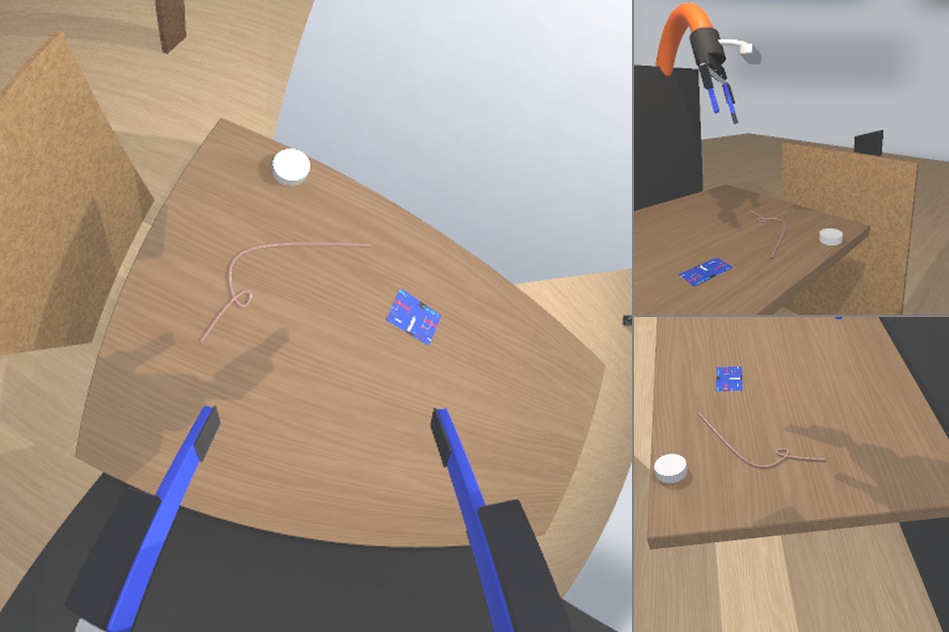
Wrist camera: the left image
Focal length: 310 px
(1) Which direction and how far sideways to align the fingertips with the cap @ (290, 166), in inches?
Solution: left by 2.5
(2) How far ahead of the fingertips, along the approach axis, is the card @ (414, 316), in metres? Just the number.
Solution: 0.316
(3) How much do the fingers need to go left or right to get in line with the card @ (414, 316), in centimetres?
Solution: right by 11.7
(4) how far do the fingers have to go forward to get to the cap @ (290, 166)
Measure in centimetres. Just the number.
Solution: 32.4
